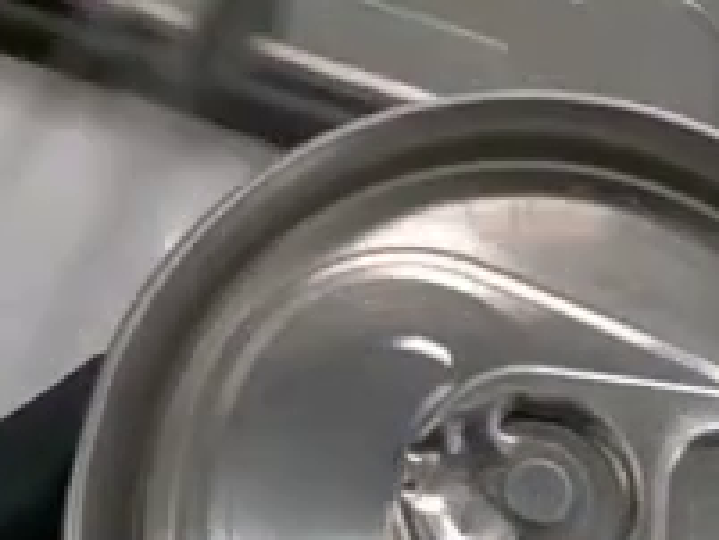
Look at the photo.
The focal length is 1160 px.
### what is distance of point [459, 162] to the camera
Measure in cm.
9.1 centimetres

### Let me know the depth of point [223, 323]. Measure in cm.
8.6 centimetres

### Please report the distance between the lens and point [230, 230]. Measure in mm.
86 millimetres

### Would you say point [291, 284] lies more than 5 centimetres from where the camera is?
yes

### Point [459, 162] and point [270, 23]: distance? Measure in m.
0.311 metres

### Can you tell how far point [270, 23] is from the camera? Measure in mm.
391 millimetres

